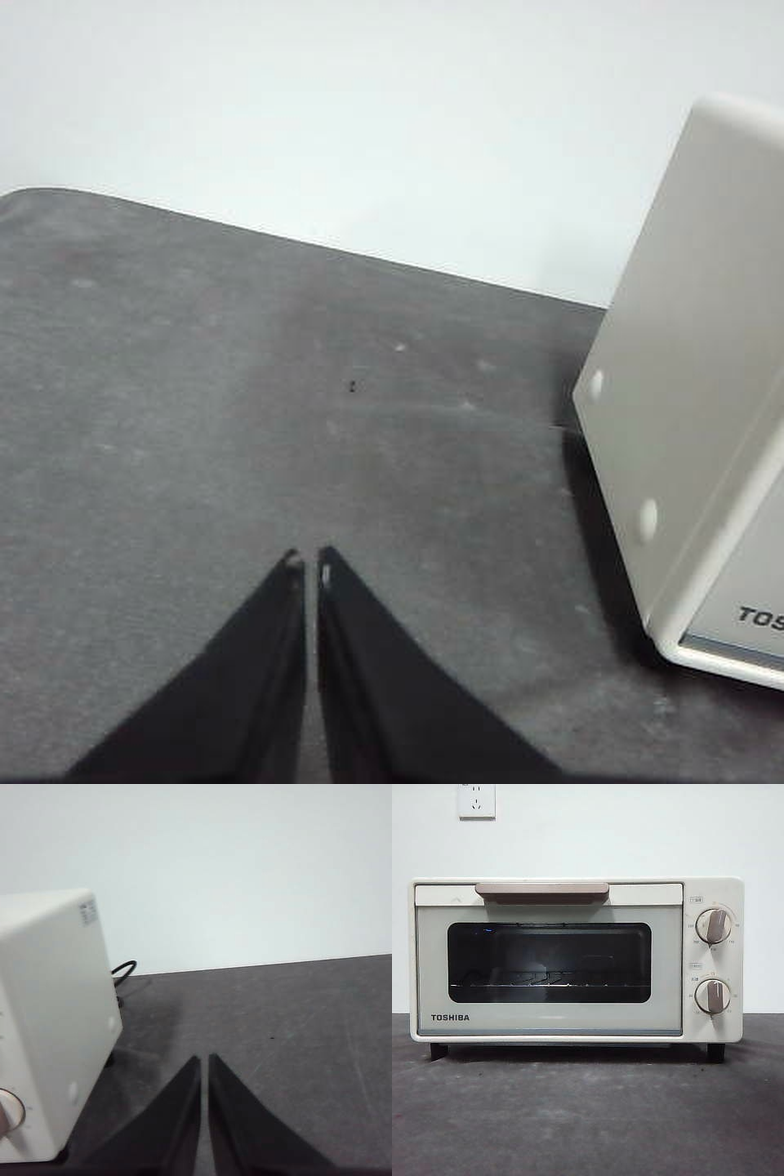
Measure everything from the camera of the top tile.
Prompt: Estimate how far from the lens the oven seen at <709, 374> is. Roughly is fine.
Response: Estimated at 28 centimetres.

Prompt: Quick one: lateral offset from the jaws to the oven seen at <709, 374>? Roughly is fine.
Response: Looks like 15 centimetres to the right.

